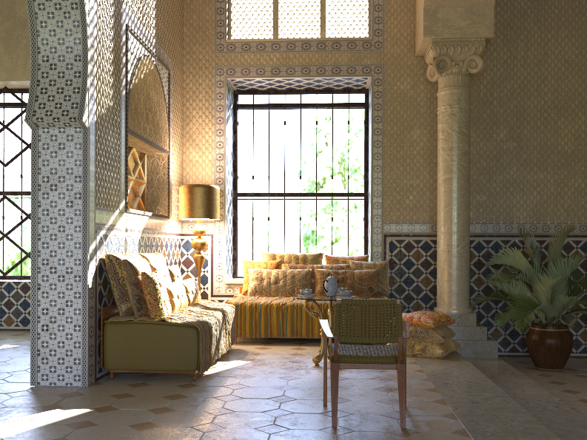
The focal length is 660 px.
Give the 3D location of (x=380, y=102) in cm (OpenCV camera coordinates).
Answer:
(166, -225, 1267)

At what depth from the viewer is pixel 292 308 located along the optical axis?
11.3 metres

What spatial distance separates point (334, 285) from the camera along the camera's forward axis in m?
9.36

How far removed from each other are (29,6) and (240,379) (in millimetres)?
5179

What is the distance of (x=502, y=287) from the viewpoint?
1106 centimetres

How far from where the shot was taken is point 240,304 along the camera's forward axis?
37.3ft

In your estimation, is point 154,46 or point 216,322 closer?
point 216,322

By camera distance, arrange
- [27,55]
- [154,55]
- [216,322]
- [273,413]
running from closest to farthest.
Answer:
[273,413] < [216,322] < [154,55] < [27,55]

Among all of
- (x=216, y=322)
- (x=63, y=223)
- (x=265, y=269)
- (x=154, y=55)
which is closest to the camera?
(x=63, y=223)

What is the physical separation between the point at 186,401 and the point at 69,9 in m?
4.76

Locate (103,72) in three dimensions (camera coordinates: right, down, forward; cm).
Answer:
(-244, -188, 847)

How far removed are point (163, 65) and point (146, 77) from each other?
1.09 meters

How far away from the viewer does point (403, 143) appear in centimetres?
1262

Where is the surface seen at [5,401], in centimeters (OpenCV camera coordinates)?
(-312, 197, 700)

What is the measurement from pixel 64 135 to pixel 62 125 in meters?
0.13

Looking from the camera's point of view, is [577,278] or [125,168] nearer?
[125,168]

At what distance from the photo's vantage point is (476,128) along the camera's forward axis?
12.5 m

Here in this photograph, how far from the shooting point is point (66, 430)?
5.90 metres

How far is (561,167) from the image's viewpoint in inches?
489

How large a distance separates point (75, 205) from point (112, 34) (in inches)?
99.8

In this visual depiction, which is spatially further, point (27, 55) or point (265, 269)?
point (27, 55)

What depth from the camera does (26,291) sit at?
1295cm

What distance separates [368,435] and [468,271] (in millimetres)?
6411
